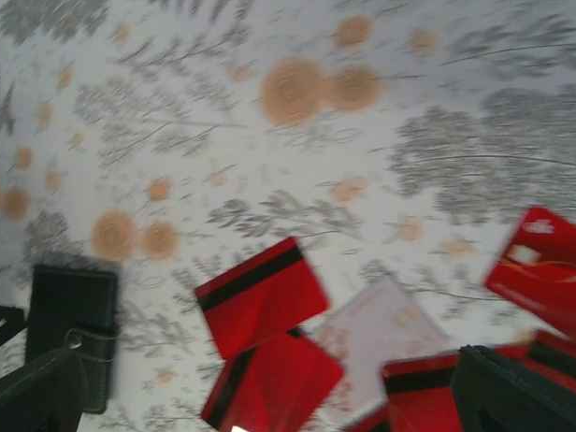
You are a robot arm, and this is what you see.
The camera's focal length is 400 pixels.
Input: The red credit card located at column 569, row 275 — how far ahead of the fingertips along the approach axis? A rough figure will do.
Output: Roughly 12 cm.
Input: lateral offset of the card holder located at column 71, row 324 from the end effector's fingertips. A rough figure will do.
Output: Something like 15 cm to the left.
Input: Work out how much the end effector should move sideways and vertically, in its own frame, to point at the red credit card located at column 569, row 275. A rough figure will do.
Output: Shift 16 cm to the right and 5 cm down.
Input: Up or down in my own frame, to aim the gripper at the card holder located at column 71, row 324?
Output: In the gripper's own frame, pointing straight at the card holder located at column 71, row 324 requires the gripper to move down.
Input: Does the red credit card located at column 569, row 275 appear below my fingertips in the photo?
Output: No.
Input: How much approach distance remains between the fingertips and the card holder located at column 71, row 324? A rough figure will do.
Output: 17 cm forward.
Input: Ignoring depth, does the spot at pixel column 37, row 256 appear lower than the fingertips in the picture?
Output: No.
